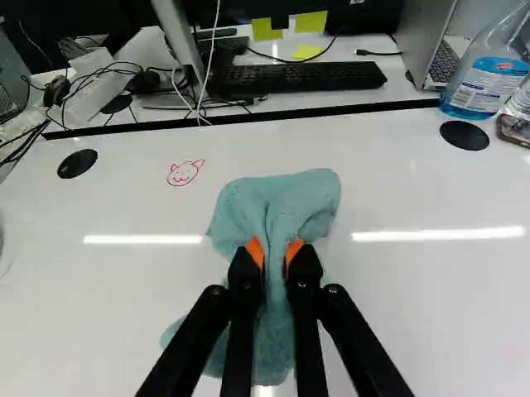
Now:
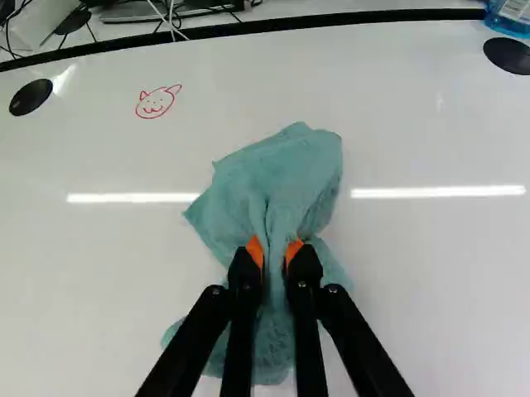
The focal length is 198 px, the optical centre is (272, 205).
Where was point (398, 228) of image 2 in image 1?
[381, 281]
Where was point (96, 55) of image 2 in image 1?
[136, 132]
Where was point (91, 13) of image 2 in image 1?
[132, 99]
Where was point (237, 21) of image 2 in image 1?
[248, 112]
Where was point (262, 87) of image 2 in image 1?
[268, 162]
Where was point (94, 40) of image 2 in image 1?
[135, 121]
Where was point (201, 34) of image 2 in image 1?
[221, 121]
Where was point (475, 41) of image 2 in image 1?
[433, 125]
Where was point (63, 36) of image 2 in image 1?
[109, 115]
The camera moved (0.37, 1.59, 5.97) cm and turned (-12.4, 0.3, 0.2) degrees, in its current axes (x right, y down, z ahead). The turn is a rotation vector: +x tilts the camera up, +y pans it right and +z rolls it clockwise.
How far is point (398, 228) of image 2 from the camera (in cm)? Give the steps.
In image 1: (381, 281)
Lens distortion: small
With the camera's turn undone = (381, 281) rotated by (12.4, -0.3, -0.2) degrees = (374, 234)
Shift in x = 374 - 398 = -24 px
Pixels from centre = 374 - 272 = 102 px
Depth = (focal length * move right - pixels from centre * move ahead) / shift = (198 * 0.37 - 102 * 5.97) / (-24) = (73.26 - 608.94) / (-24) = -535.68 / (-24) = 22.3 cm
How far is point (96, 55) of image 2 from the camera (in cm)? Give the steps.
In image 1: (136, 132)
Lens distortion: too large to triangulate
Depth: about 36.7 cm
